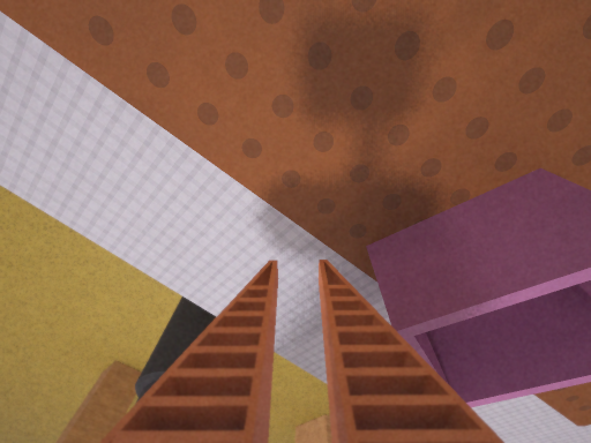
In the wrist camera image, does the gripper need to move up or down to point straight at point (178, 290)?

Down

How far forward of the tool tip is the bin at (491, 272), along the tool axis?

About 8 mm

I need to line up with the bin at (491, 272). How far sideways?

Right by 88 mm

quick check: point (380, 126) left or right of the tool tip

Right

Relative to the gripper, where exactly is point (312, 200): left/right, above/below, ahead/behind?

Right by 9 mm, then up by 0 mm, then forward by 66 mm

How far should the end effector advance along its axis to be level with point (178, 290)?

About 72 mm

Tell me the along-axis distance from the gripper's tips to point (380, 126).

About 64 mm

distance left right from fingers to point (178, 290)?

Left by 97 mm

